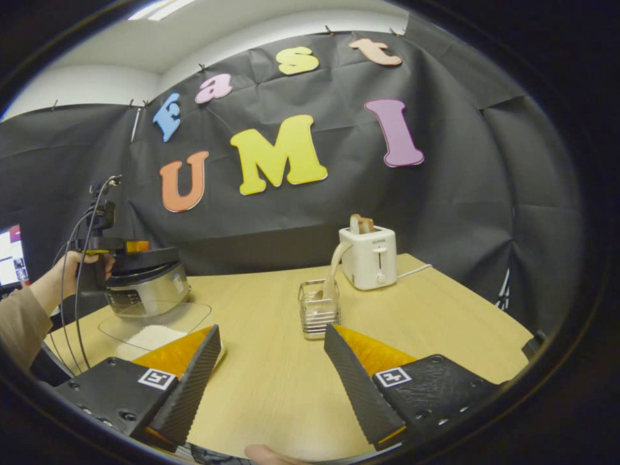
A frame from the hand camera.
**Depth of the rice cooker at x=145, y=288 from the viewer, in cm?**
~38.1 cm

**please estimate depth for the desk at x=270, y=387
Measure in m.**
~0.222 m

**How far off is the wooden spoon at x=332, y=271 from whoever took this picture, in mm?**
~416 mm

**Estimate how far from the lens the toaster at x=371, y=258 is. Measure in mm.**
~515 mm

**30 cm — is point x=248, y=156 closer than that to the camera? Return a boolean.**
false

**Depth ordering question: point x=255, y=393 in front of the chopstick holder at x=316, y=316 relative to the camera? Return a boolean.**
true

